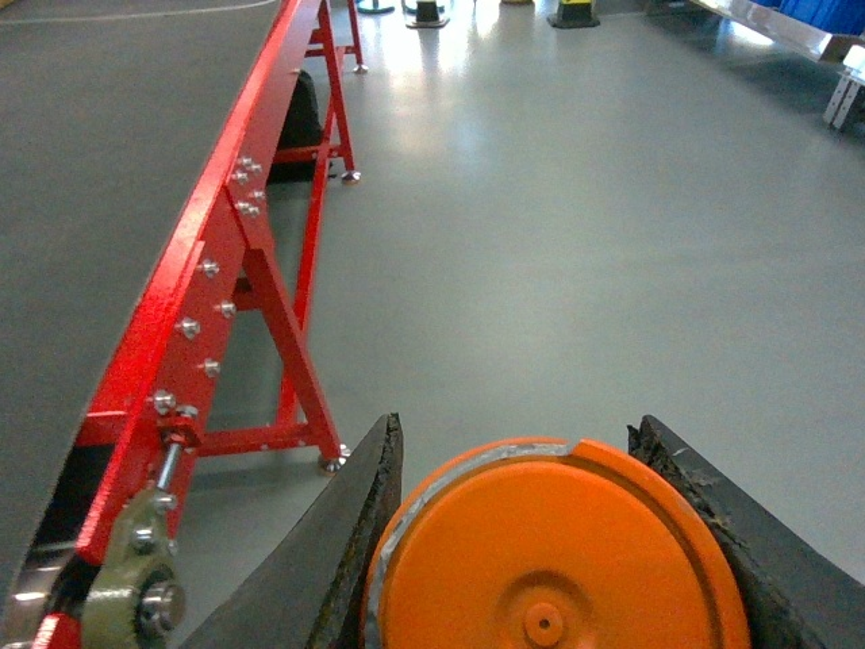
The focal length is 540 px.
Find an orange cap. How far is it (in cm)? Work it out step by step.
Pixel: (553, 556)
Endpoints: (379, 543), (718, 543)
Span in pixels = 718 - 379 = 339 px
Actual span ~ 4.2 cm
Depth = focal length * actual span / span in pixels = 540 * 4.2 / 339 = 6.7 cm
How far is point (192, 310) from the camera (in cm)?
49.8
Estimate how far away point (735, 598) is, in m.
0.064
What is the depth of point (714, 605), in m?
0.064
